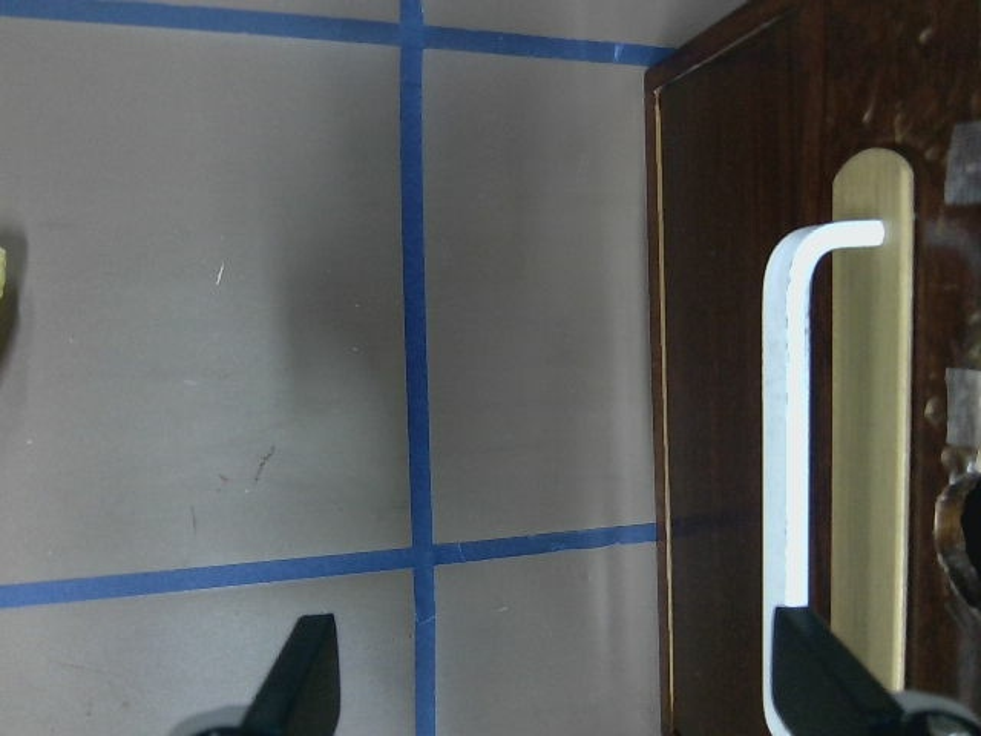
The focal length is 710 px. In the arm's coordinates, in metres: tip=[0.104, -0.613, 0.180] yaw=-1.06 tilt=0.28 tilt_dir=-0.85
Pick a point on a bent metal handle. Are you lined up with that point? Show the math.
Bent metal handle: at (794, 259)
Going straight down, the gripper lands at: (421, 473)
Gap right in the picture: about 0.081 m
Gap up in the picture: about 0.084 m
Picture right, in the arm's axes = (cos(yaw), sin(yaw)) = (cos(-1.06), sin(-1.06)) = (0.489, -0.872)
Picture up, in the arm's axes = (-sin(yaw), cos(yaw)) = (0.872, 0.489)
Move = gap right * picture right + gap up * picture up = 0.081 * (0.489, -0.872) + 0.084 * (0.872, 0.489) = (0.113, -0.030) m
Target = tip + move = (0.104, -0.613) + (0.113, -0.030) = (0.217, -0.643) m
Distance to move = sqrt(0.113^2 + (-0.030)^2) = 0.117 m
Lined up (within 0.02 m)? 0.117 >= 0.02, so no
